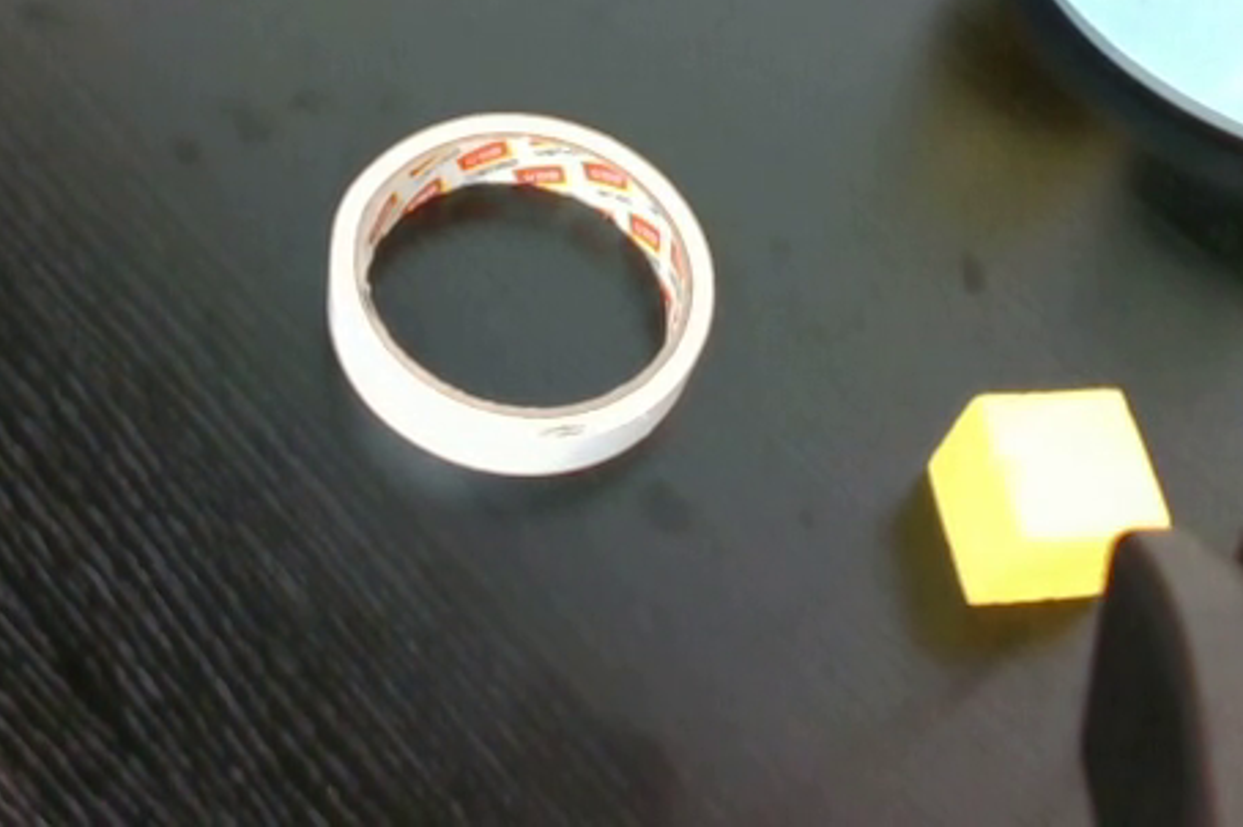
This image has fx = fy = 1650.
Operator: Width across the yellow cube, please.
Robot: About 4.7 cm.
